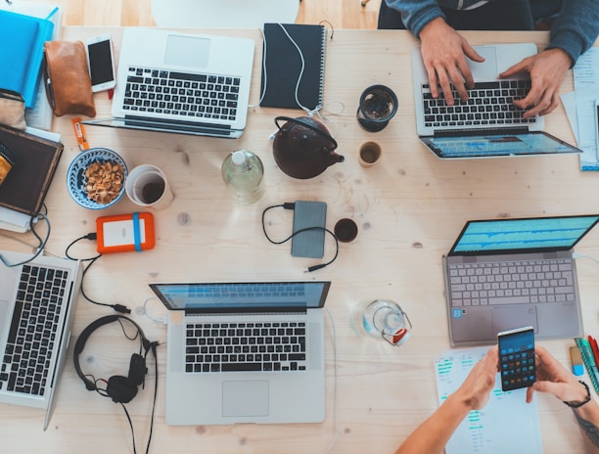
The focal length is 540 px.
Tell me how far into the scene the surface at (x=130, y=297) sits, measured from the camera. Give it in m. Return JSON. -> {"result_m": 1.244}
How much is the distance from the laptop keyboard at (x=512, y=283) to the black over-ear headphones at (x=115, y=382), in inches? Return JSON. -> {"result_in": 35.7}
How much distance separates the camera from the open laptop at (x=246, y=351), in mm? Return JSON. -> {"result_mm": 1208}
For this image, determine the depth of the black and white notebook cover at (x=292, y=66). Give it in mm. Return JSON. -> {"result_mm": 1313}
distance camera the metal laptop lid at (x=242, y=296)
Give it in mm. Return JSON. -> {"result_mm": 1152}
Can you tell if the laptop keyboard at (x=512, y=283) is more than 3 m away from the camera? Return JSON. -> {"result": false}
